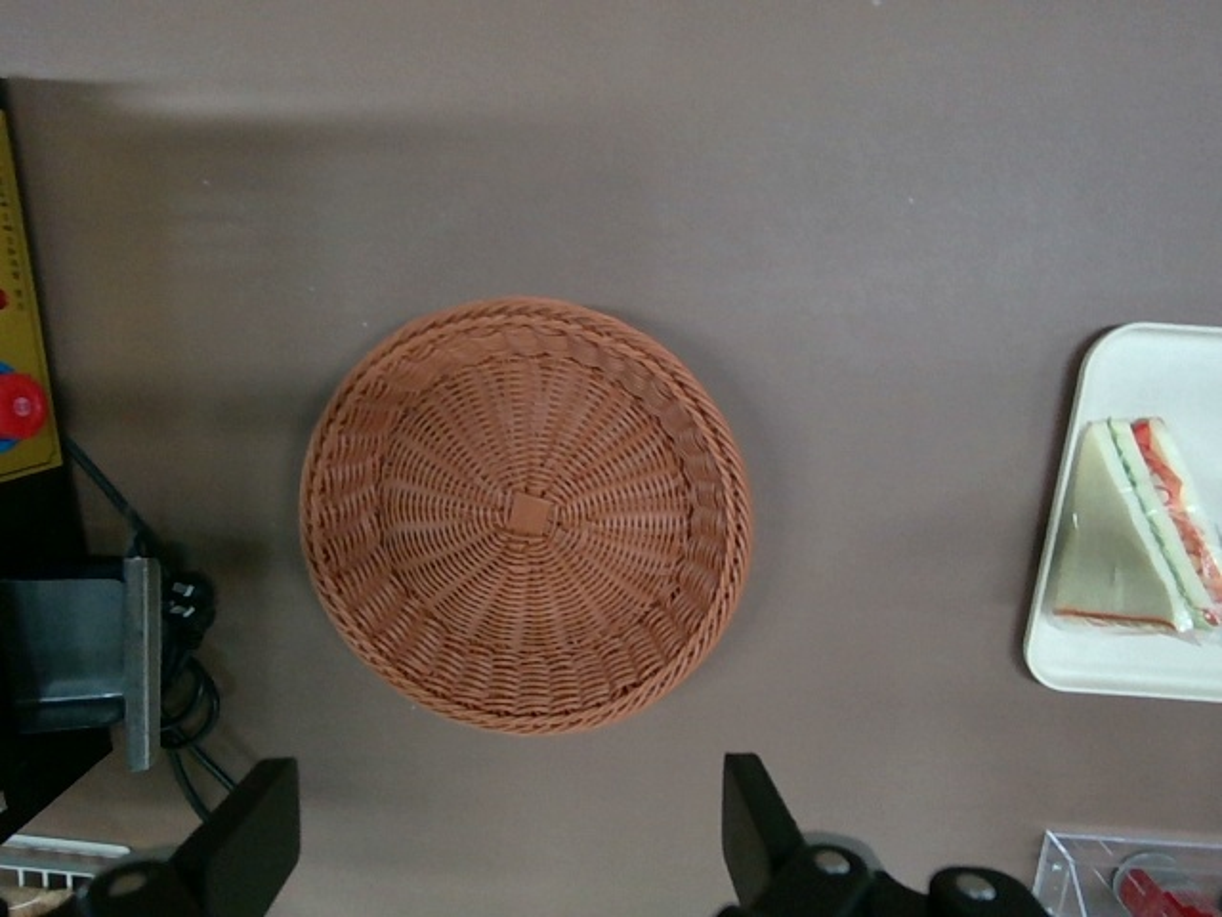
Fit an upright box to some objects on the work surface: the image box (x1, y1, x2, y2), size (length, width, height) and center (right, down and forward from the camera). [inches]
round brown wicker basket: [302, 298, 752, 734]; [11.2, 11.1, 2.3]; [-2.2, 1.6, 19.8] in

